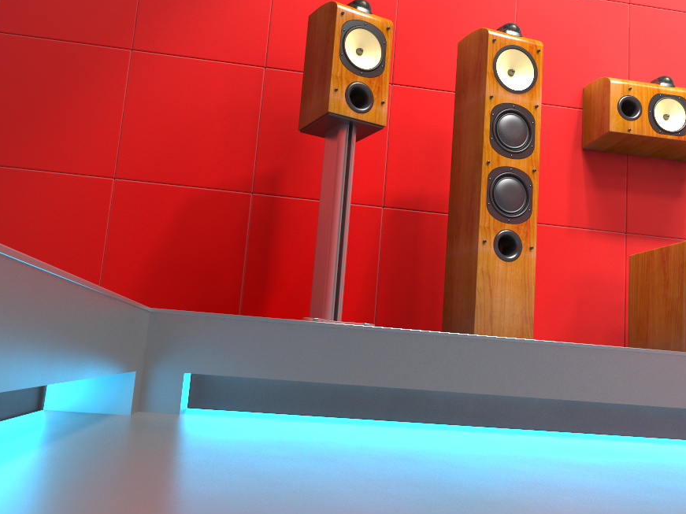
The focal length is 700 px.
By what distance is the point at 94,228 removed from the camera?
2.54 m

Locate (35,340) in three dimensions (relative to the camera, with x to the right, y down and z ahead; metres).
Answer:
(-0.38, 0.10, 0.87)

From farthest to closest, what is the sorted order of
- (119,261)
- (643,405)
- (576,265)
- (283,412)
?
(576,265) → (119,261) → (643,405) → (283,412)

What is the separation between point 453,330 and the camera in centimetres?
221

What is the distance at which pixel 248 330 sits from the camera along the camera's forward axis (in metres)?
1.78

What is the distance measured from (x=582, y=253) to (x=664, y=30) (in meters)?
1.06

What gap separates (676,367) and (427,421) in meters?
0.71

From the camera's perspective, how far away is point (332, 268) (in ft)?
6.91

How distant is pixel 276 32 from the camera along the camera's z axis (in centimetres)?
272

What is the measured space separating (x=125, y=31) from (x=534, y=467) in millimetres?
2199

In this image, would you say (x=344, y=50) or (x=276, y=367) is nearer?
(x=276, y=367)

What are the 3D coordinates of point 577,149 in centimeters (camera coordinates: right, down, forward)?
(96, -44, 281)

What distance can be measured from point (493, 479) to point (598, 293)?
6.14 feet

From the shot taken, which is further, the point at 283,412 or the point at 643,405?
the point at 643,405

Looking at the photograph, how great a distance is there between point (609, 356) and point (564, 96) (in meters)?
1.35

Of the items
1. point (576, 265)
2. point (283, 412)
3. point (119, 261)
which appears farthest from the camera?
point (576, 265)

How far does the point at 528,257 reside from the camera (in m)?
2.16

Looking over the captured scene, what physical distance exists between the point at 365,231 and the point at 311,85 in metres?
0.64

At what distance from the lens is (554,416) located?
6.72 ft

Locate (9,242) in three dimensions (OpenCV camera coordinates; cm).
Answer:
(-117, -5, 249)

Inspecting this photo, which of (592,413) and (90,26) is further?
(90,26)

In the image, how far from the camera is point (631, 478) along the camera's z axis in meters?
1.17

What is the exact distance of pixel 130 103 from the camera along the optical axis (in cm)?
261
